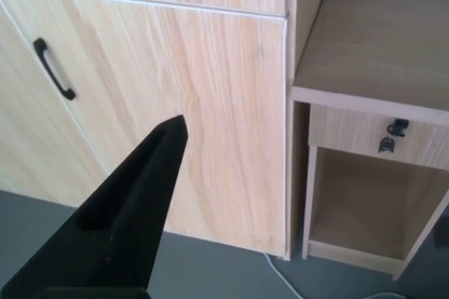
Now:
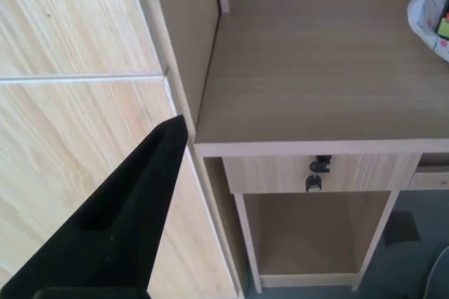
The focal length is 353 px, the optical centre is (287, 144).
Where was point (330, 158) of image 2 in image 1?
[408, 123]
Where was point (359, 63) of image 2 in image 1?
out of view
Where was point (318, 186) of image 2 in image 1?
[390, 149]
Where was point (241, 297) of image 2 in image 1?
[287, 257]
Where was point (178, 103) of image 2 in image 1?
[288, 47]
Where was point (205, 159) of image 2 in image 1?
[295, 103]
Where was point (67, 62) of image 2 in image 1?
out of view
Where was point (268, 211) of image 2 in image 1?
[327, 185]
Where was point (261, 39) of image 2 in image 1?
[362, 14]
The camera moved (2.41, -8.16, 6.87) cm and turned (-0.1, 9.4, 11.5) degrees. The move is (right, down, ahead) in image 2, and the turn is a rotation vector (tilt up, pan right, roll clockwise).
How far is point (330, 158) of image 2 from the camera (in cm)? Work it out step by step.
Match in image 1: (408, 123)
Lens distortion: small
With the camera's turn undone = (408, 123) rotated by (0.1, -9.4, -11.5) degrees = (340, 106)
Shift in y = 106 - 158 = -52 px
Pixels from centre = 106 - 144 = -38 px
Depth = (focal length · move down - pixels from centre · move ahead) / shift = (353 · (-8.16) - (-38) · 6.87) / (-52) = (-2880.48 - (-261.06)) / (-52) = -2619.42 / (-52) = 50.4 cm
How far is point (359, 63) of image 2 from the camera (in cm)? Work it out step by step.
Match in image 1: out of view, so can't triangulate
Depth ≈ 58.2 cm
